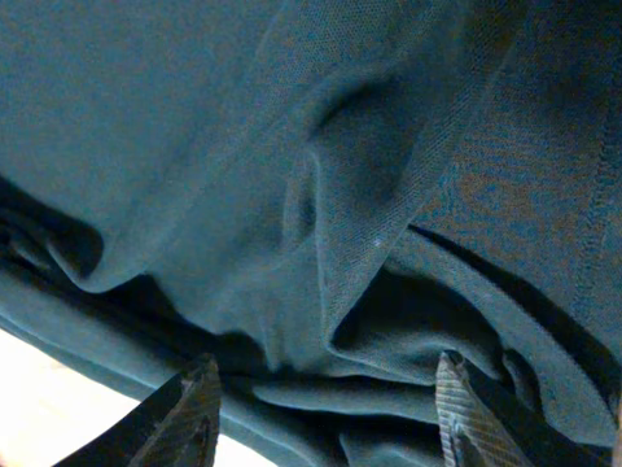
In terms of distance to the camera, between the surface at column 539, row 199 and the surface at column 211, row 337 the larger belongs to the surface at column 211, row 337.
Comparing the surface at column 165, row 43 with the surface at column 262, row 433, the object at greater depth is the surface at column 262, row 433.
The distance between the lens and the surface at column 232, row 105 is 16.3 cm.
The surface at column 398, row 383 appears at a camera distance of 18.0 cm.
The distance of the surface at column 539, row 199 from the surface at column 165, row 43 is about 14.9 cm.
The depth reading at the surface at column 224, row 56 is 15.7 cm.
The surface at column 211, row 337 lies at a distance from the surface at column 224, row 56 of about 13.5 cm.
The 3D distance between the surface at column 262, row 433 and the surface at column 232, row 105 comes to 15.4 cm.
